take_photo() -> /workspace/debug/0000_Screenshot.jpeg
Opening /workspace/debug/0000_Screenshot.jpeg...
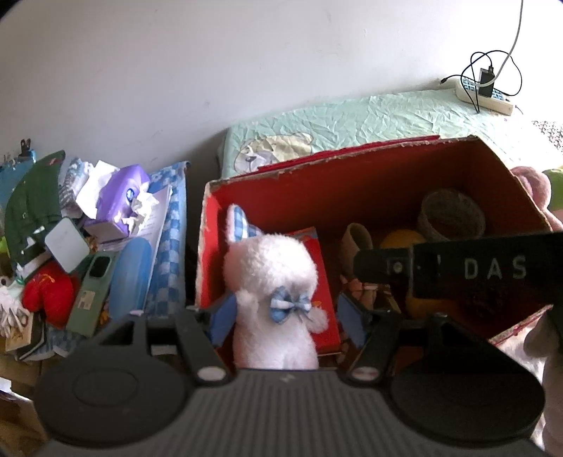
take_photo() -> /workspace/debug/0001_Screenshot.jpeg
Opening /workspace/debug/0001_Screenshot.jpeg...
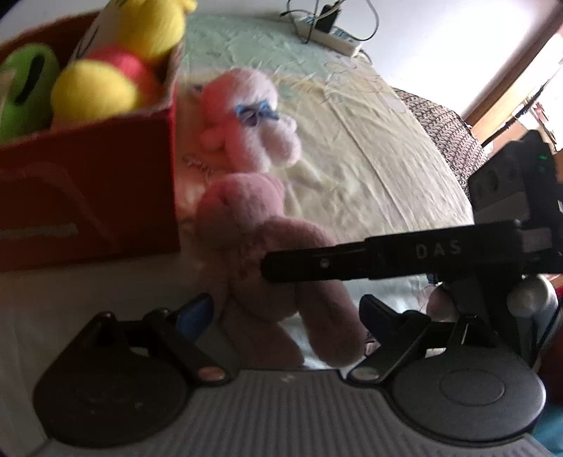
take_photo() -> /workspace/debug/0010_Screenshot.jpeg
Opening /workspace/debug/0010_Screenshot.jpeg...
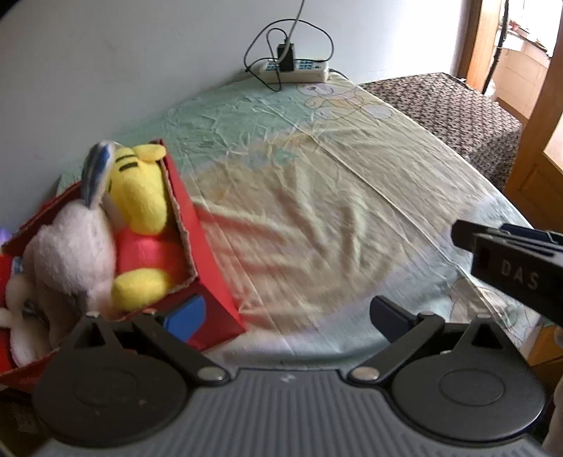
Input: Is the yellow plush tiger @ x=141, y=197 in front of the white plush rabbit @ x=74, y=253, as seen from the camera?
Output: No.
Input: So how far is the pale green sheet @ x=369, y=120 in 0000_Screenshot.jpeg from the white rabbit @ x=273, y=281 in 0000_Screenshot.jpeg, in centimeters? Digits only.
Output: 45.5
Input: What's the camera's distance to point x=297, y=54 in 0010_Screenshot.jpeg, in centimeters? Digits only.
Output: 63.3
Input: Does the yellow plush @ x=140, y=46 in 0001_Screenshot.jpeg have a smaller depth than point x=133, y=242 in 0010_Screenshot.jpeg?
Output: Yes.
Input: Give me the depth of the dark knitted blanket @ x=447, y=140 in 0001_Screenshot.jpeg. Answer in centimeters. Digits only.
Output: 77.2
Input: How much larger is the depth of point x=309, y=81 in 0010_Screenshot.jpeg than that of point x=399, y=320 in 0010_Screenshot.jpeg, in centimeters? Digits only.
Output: 46.0
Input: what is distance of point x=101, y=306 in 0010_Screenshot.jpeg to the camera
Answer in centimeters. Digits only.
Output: 14.5
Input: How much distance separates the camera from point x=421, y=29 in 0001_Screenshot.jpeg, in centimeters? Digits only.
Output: 57.7
